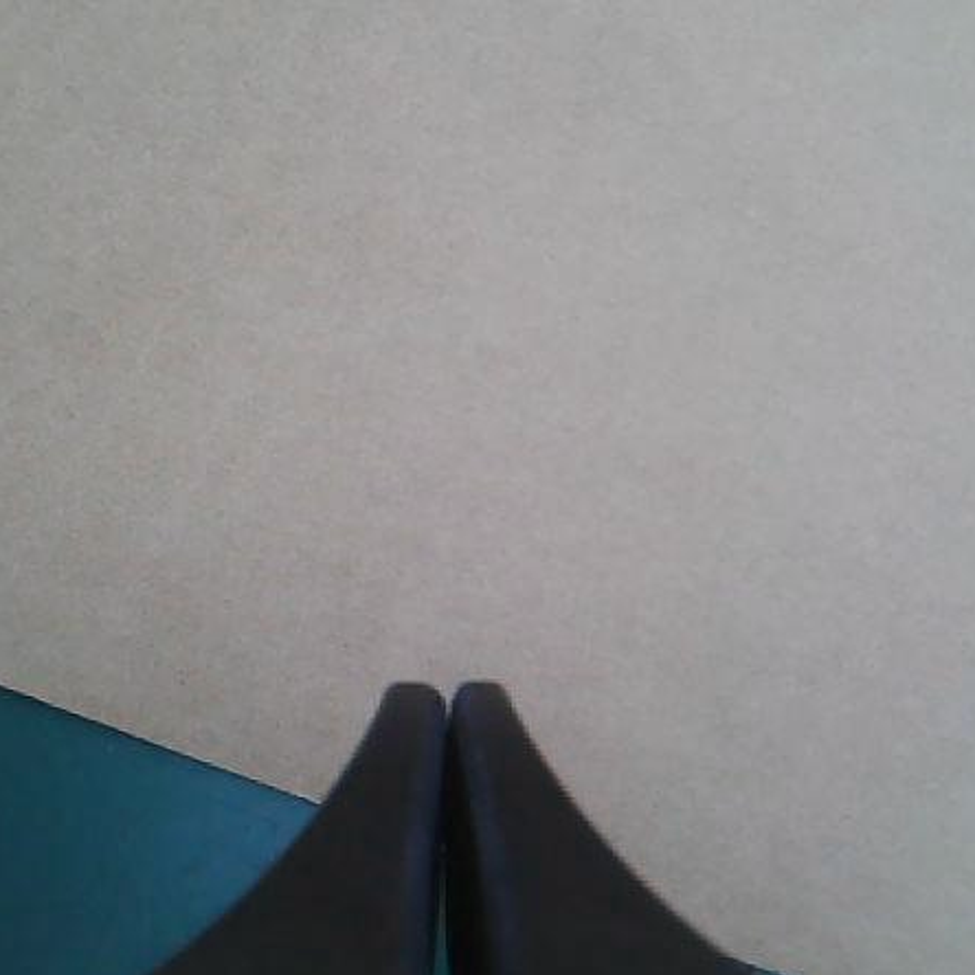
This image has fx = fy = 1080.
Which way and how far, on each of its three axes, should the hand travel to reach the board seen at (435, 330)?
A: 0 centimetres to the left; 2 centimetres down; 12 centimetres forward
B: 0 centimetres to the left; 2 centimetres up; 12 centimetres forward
B

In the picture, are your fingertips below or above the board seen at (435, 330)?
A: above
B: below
B

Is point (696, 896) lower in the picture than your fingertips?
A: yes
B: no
A

